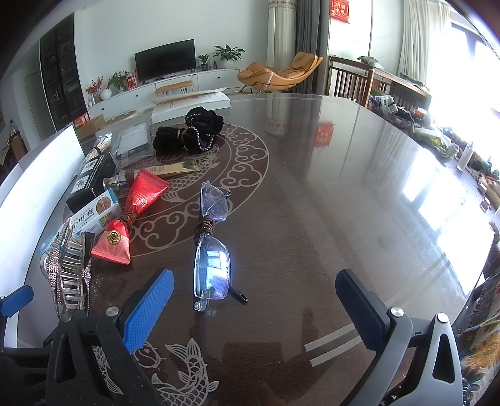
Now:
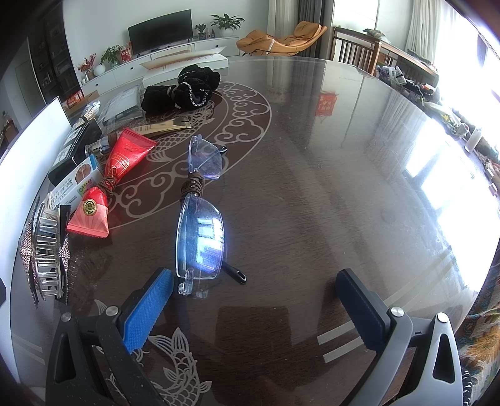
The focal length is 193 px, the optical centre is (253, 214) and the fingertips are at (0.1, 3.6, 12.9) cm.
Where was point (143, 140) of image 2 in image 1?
[158, 180]
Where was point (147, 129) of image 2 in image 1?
[161, 170]
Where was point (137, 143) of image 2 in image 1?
[152, 183]
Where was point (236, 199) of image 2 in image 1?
[239, 237]
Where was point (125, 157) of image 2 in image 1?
[144, 195]
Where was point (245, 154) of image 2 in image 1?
[246, 198]
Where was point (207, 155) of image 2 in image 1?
[215, 198]
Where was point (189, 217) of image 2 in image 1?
[202, 251]
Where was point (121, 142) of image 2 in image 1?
[139, 182]
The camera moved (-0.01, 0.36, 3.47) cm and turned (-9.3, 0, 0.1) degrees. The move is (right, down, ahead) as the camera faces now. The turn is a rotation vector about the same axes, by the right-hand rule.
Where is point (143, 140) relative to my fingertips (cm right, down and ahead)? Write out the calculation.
Match in image 1: (158, 180)
Lens distortion: too large to triangulate
Depth by eye: about 17.1 cm
Right of the camera: about -11.7 cm
Down from the camera: about -8.0 cm
Offset = (right, down, depth) - fingertips = (-11.7, -8.0, 17.1) - (0.1, 3.6, 12.9) = (-11.8, -11.6, 4.2) cm
Between the fingers? no
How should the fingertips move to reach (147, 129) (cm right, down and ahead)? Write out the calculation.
Match in image 1: (161, 170)
Lens distortion: too large to triangulate
Depth by eye: about 18.2 cm
Right of the camera: about -12.1 cm
Down from the camera: about -9.8 cm
Offset = (right, down, depth) - fingertips = (-12.1, -9.8, 18.2) - (0.1, 3.6, 12.9) = (-12.2, -13.4, 5.3) cm
Between the fingers? no
